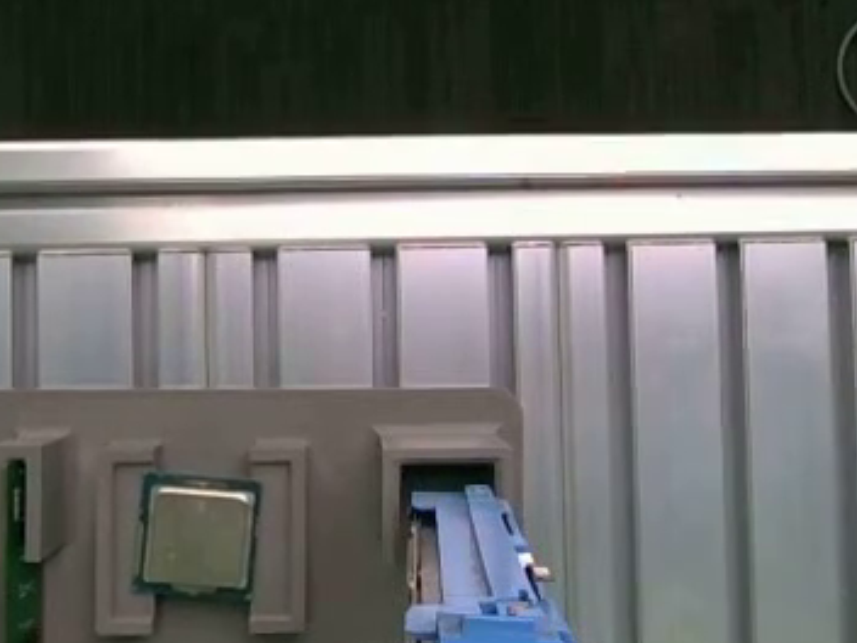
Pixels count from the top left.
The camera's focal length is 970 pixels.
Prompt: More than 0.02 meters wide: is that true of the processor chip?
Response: yes

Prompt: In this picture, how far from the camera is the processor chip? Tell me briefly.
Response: It's 0.298 meters away.

